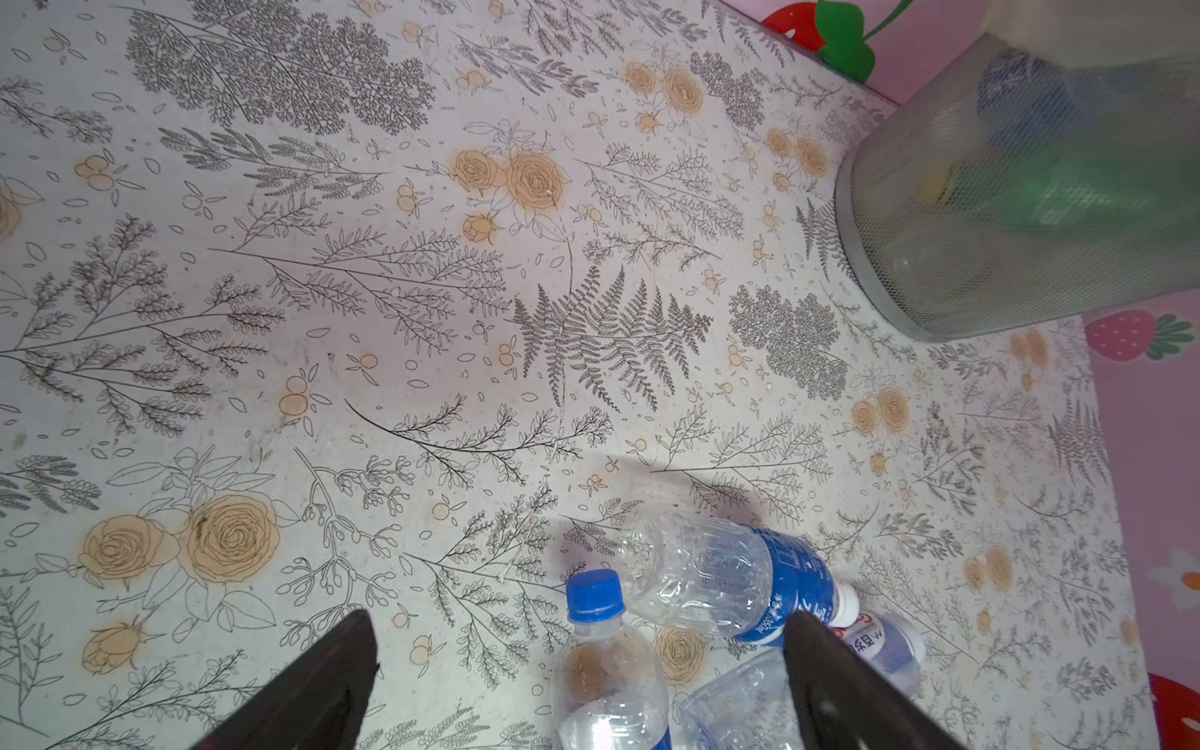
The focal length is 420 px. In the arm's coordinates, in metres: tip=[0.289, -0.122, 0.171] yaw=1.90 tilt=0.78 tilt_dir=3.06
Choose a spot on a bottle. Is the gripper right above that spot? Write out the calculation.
Bottle: at (610, 699)
Spot straight below the gripper: (485, 547)
Error right in the picture ≈ 0.059 m
Error up in the picture ≈ -0.066 m
Picture right, in the arm's axes = (cos(yaw), sin(yaw)) = (cos(1.90), sin(1.90)) = (-0.323, 0.946)
Picture up, in the arm's axes = (-sin(yaw), cos(yaw)) = (-0.946, -0.323)
Move = error right × picture right + error up × picture up = 0.059 × (-0.323, 0.946) + (-0.066) × (-0.946, -0.323) = (0.043, 0.077) m
Goal = tip + move = (0.289, -0.122) + (0.043, 0.077) = (0.332, -0.045) m
Distance to move = √(0.043² + 0.077²) = 0.088 m
Lined up (within 0.02 m)? 0.088 ≥ 0.02, so no
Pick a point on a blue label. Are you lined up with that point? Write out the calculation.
Blue label: at (802, 587)
Spot straight below the gripper: (485, 547)
Error right in the picture ≈ 0.167 m
Error up in the picture ≈ -0.021 m
Picture right, in the arm's axes = (cos(yaw), sin(yaw)) = (cos(1.90), sin(1.90)) = (-0.323, 0.946)
Picture up, in the arm's axes = (-sin(yaw), cos(yaw)) = (-0.946, -0.323)
Move = error right × picture right + error up × picture up = 0.167 × (-0.323, 0.946) + (-0.021) × (-0.946, -0.323) = (-0.034, 0.165) m
Goal = tip + move = (0.289, -0.122) + (-0.034, 0.165) = (0.255, 0.043) m
Distance to move = √((-0.034)² + 0.165²) = 0.168 m
Lined up (within 0.02 m)? 0.168 ≥ 0.02, so no
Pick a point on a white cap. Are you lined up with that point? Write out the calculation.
White cap: at (847, 597)
Spot straight below the gripper: (485, 547)
Error right in the picture ≈ 0.223 m
Error up in the picture ≈ -0.034 m
Picture right, in the arm's axes = (cos(yaw), sin(yaw)) = (cos(1.90), sin(1.90)) = (-0.323, 0.946)
Picture up, in the arm's axes = (-sin(yaw), cos(yaw)) = (-0.946, -0.323)
Move = error right × picture right + error up × picture up = 0.223 × (-0.323, 0.946) + (-0.034) × (-0.946, -0.323) = (-0.040, 0.222) m
Goal = tip + move = (0.289, -0.122) + (-0.040, 0.222) = (0.249, 0.100) m
Distance to move = √((-0.040)² + 0.222²) = 0.226 m
Lined up (within 0.02 m)? 0.226 ≥ 0.02, so no
